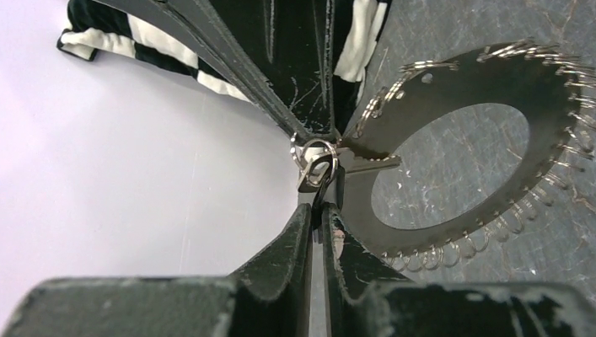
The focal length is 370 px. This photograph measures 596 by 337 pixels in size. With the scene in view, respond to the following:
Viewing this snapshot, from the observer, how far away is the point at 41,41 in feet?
2.43

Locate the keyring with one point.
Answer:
[541,124]

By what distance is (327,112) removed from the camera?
0.14 meters

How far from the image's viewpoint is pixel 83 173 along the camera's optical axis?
0.71m

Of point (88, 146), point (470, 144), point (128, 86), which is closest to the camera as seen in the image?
point (470, 144)

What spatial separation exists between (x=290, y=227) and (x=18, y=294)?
71.8cm

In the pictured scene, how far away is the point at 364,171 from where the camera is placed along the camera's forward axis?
15.2cm

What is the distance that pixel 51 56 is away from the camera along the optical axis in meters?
0.74

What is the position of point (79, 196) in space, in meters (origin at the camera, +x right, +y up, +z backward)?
(-0.406, -0.053, -0.704)

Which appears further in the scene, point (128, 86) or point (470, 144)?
point (128, 86)

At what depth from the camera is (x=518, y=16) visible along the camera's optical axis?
0.40 metres

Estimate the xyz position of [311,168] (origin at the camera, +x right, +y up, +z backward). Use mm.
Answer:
(5, 0, -140)

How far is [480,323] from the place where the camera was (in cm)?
3.0

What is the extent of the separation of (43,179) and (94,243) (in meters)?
0.15

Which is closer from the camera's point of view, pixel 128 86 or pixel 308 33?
pixel 308 33

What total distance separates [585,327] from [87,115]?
847mm

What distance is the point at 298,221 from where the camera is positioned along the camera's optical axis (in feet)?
0.41

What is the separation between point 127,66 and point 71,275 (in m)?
0.43
